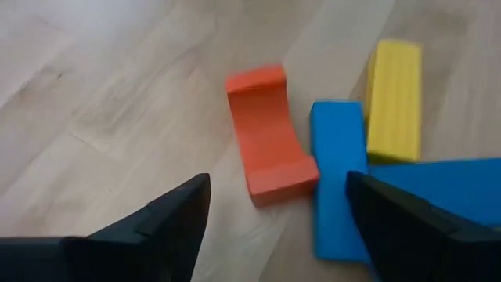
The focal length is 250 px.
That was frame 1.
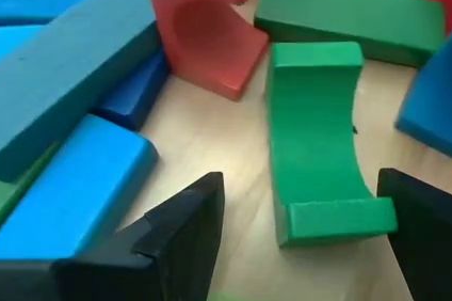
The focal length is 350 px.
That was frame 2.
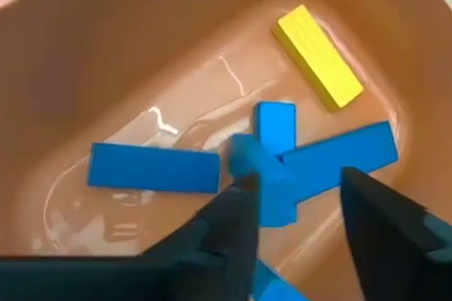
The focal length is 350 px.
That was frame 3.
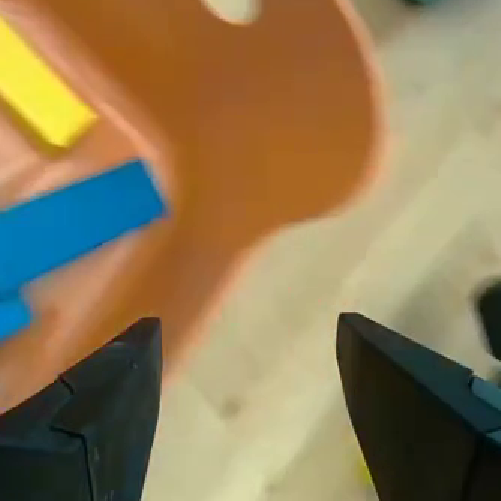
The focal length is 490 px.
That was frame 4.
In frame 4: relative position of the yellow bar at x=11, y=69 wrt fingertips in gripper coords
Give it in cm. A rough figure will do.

9 left; 6 up; 12 forward

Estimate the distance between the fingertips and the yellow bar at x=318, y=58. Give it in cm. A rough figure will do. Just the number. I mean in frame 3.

14

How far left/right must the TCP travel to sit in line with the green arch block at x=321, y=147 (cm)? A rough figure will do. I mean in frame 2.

1 right

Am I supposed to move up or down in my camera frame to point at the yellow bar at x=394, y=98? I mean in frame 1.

up

